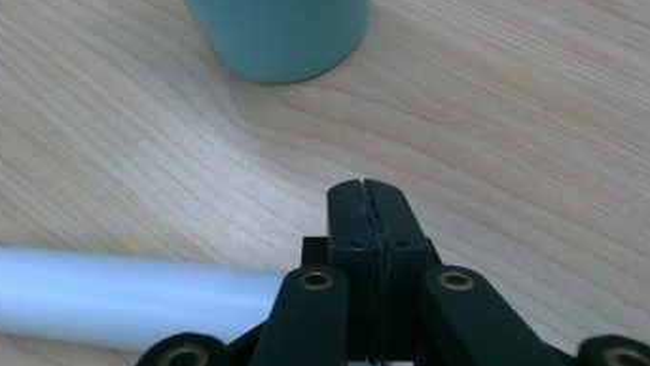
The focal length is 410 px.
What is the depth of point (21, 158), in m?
0.16
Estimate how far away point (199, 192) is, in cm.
14.5
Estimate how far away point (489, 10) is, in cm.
17.3
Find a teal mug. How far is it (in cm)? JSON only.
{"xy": [279, 12], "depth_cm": 13.3}
